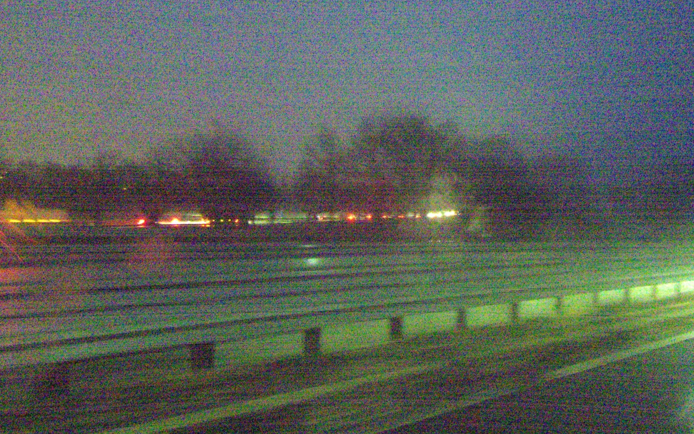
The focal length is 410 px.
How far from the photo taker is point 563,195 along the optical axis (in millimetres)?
49213

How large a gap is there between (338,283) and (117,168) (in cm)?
5948

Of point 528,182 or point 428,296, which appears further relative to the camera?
point 528,182

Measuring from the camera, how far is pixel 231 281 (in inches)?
133

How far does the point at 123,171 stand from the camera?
175 feet

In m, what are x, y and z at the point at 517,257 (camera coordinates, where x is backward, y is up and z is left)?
(-5.21, -0.50, -2.17)

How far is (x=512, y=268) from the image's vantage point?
5134mm

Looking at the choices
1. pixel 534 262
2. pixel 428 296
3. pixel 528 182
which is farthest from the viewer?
pixel 528 182

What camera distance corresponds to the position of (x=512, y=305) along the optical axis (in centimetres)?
628

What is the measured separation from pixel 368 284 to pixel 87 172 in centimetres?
7110

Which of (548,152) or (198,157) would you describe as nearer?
(198,157)

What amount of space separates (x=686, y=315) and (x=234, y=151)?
3912 cm

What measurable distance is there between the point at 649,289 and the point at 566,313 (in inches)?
156

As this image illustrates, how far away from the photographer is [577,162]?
166 feet

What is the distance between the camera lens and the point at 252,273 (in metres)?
3.44

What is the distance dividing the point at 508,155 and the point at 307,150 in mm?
22067

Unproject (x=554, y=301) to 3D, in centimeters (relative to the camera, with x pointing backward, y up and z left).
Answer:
(-668, -133, -341)

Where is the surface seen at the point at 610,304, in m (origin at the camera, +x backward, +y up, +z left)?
(-6.65, -1.38, -4.30)

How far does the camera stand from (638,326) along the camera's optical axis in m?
6.10

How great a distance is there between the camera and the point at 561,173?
166ft

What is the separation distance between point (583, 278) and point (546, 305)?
0.70 meters

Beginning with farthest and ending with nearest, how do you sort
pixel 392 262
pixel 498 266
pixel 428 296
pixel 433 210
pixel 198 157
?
1. pixel 198 157
2. pixel 433 210
3. pixel 498 266
4. pixel 428 296
5. pixel 392 262

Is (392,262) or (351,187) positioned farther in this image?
(351,187)
